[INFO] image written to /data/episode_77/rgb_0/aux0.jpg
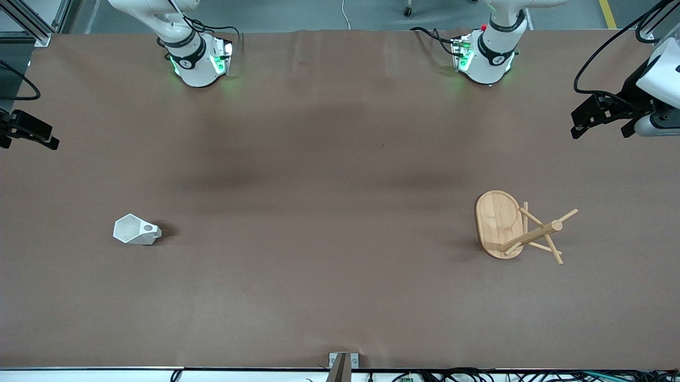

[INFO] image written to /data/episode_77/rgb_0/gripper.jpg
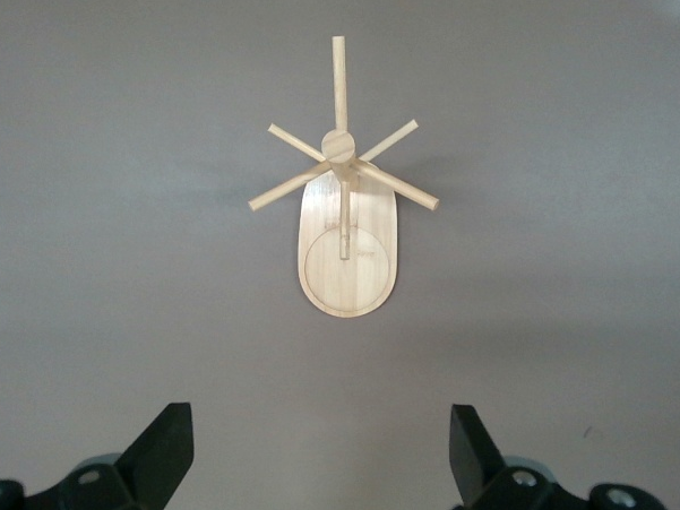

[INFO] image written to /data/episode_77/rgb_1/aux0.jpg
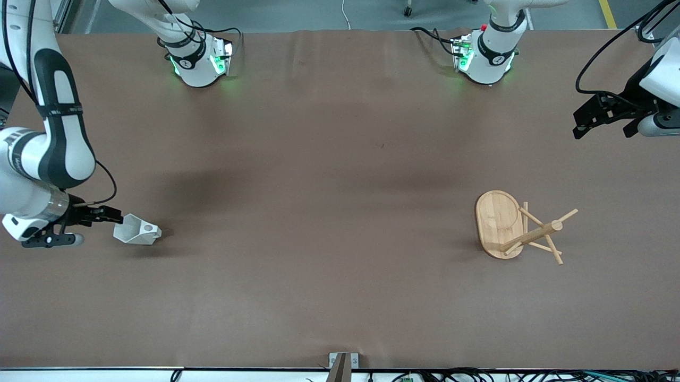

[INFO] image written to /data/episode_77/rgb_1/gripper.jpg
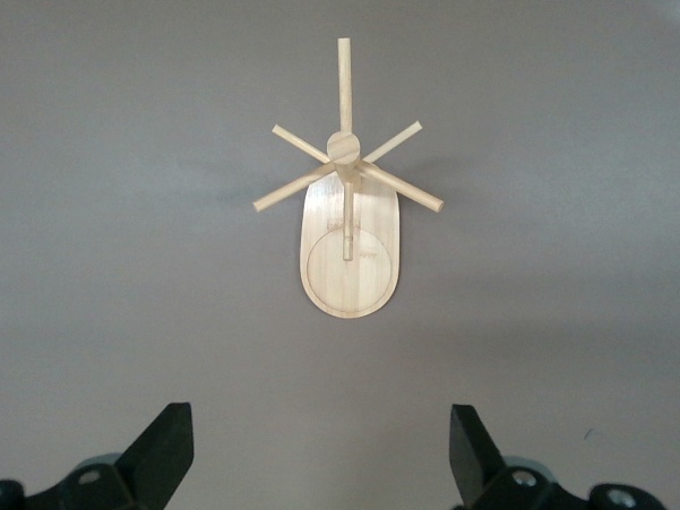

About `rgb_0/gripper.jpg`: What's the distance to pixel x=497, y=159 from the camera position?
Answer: The z-distance from the camera to pixel x=497, y=159 is 60.2 cm.
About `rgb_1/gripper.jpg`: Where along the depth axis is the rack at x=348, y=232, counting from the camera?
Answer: From where the picture was taken, the rack at x=348, y=232 is about 57.2 cm away.
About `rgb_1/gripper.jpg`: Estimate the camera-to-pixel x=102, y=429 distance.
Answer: Pixel x=102, y=429 lies at roughly 65.8 cm from the camera.
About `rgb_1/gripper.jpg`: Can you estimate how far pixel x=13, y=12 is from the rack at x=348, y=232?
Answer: Going straight from the rack at x=348, y=232 to pixel x=13, y=12 covers 55.5 cm.
